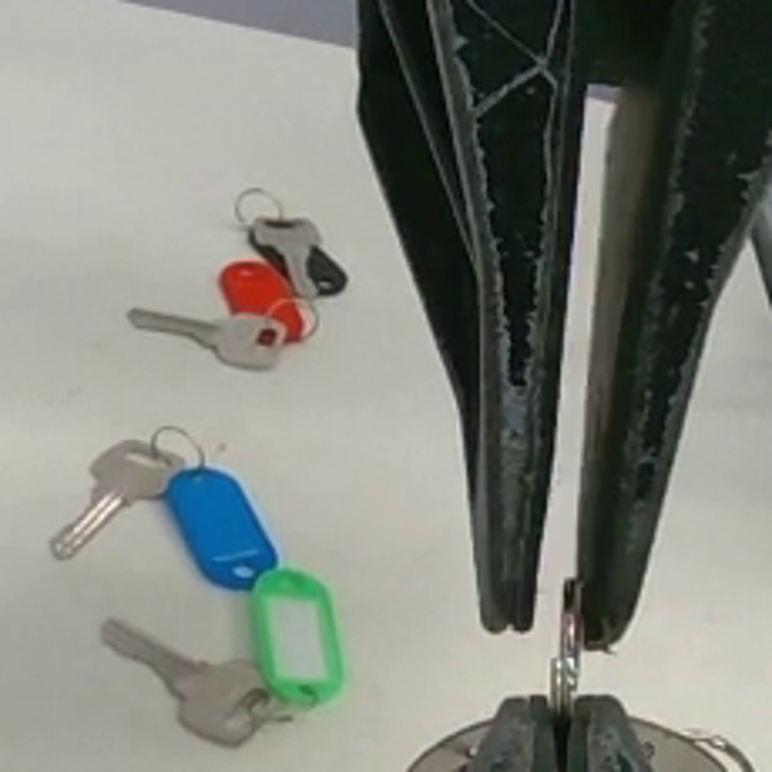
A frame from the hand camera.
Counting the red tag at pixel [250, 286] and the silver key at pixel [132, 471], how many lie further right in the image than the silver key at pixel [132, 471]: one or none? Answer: one
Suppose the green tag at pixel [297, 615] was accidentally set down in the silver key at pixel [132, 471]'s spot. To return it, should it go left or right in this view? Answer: right
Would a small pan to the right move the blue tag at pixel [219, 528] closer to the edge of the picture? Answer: yes
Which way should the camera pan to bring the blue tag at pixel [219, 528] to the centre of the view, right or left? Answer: left
